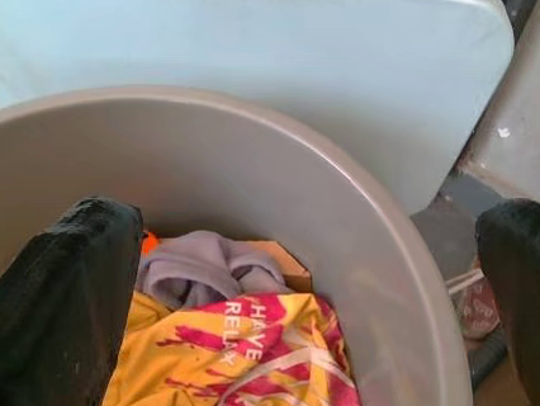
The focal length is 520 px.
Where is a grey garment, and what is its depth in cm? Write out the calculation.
Pixel: (198, 268)
Edge pixels: (203, 231), (214, 301)
Apparent size = √((214 - 203)² + (301 - 231)²) = 71 px
Real size ≈ 5.0 cm
Distance from the camera = focal length · real size / apparent size = 520 · 5.0 / 71 = 36.6 cm
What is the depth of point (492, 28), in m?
0.32
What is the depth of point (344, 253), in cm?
33.6
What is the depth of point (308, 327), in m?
0.36
